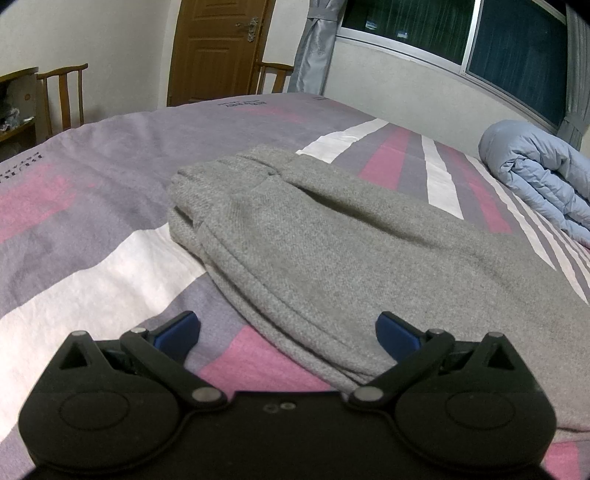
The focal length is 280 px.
Q1. What depth does the camera see the surface at (367, 218) at?
A1. Its depth is about 20.6 centimeters.

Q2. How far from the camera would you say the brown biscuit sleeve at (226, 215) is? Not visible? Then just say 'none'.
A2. none

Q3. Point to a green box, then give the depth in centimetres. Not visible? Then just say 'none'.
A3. none

Q4. Quick one: the surface at (356, 304) or the surface at (208, 95), which is farther out from the camera?
A4. The surface at (208, 95) sits farther back.

Q5. Where in the image can you see a bed? Not visible? Then just say 'none'.
A5. (92, 266)

